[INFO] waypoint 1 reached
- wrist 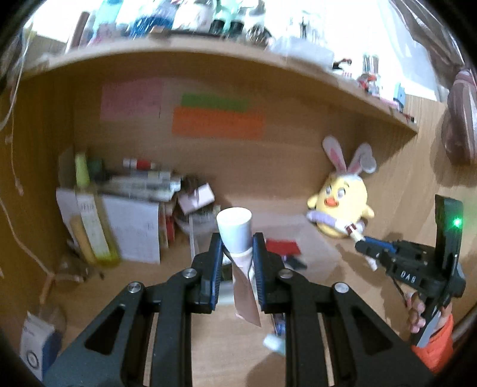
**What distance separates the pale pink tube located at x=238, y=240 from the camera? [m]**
0.109 meters

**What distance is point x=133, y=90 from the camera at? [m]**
0.299 meters

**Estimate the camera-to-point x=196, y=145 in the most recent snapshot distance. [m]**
0.394 meters

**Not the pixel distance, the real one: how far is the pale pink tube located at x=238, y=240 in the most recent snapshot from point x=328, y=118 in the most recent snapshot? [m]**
0.474 meters

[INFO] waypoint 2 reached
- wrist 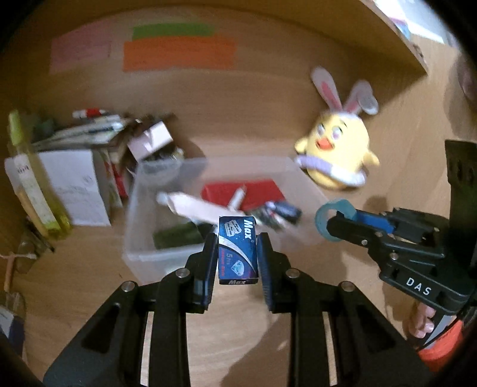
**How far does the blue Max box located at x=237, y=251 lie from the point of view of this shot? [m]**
0.122 meters

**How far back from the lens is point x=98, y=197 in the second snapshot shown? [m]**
0.206 meters

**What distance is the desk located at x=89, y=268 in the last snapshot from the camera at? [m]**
0.177 meters

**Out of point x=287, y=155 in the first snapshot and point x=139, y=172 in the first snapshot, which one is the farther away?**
Point x=287, y=155 in the first snapshot

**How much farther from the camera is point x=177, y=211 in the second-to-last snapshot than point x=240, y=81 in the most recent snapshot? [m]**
0.061 meters

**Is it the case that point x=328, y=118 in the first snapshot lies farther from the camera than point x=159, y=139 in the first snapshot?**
Yep

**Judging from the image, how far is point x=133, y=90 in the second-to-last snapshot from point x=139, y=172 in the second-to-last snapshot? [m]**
0.182 meters

